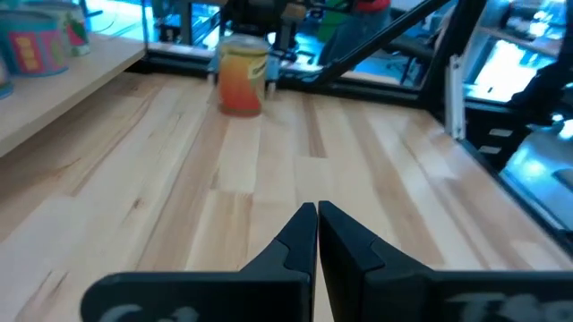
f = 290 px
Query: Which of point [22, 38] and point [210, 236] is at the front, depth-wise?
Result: Point [210, 236]
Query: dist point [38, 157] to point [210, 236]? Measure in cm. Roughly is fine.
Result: 20 centimetres
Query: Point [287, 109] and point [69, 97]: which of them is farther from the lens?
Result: Point [287, 109]
